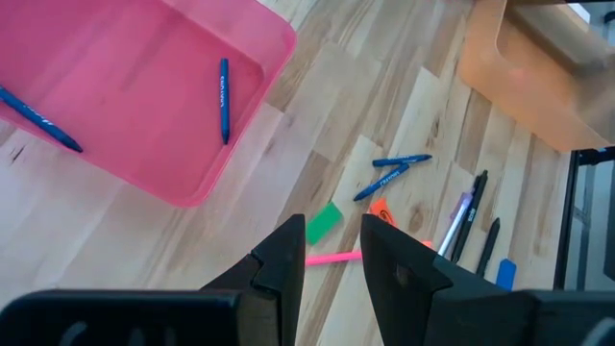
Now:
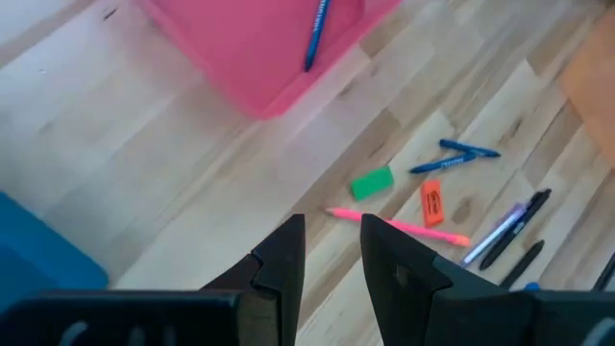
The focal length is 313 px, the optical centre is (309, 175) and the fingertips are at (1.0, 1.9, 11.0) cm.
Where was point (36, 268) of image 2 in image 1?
out of view
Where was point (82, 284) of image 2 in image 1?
out of view
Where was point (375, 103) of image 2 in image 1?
[301, 149]
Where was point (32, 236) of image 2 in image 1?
out of view
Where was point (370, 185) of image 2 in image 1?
[320, 226]
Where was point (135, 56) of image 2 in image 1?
[52, 185]
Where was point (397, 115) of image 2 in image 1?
[325, 154]
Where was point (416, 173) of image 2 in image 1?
[360, 199]
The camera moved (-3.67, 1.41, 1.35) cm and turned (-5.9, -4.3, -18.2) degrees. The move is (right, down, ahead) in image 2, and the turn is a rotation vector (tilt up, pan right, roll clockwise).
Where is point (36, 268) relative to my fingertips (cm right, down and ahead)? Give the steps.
Same point in image 1: out of view, so can't triangulate
Estimated depth: about 17.3 cm
Right of the camera: about -15.4 cm
Down from the camera: about 5.2 cm
From the fingertips = (right, down, depth) - fingertips = (-15.4, 5.2, 17.3) - (1.0, 1.9, 11.0) = (-16.4, 3.3, 6.3) cm
Would the fingertips close on that exact spot? no
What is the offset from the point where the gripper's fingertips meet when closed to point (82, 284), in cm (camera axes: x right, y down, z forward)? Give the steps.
Same point in image 1: out of view, so can't triangulate
Estimated depth: about 19.6 cm
Right of the camera: about -14.5 cm
Down from the camera: about 6.9 cm
From the fingertips = (right, down, depth) - fingertips = (-14.5, 6.9, 19.6) - (1.0, 1.9, 11.0) = (-15.5, 5.0, 8.6) cm
Would the fingertips close on that exact spot? no
